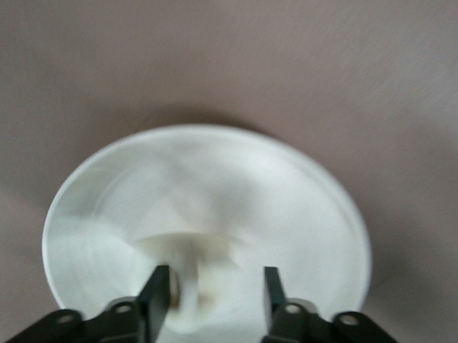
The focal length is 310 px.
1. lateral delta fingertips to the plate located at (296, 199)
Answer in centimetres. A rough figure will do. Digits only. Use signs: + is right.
+5
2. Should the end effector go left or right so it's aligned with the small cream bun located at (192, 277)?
left
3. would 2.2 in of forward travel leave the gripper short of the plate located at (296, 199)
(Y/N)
N
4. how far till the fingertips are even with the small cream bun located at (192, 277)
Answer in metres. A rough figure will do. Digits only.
0.02
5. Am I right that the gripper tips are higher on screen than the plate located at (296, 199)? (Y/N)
N
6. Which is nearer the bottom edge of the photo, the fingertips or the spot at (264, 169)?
the fingertips
